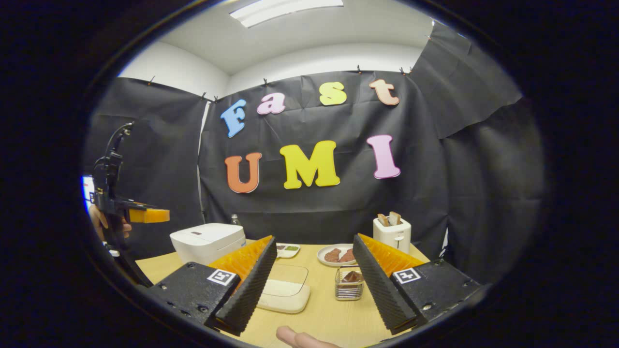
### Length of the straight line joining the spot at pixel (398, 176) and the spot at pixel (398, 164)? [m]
Around 0.085 meters.

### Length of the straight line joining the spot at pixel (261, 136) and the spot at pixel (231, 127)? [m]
Around 0.326 meters.

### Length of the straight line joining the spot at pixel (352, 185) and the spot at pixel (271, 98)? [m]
Around 0.975 meters.

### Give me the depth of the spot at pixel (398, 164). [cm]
86.1 centimeters, roughly.

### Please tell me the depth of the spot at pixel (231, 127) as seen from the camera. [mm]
Looks like 1114 millimeters.

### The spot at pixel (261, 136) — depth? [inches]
Depth: 41.5 inches.

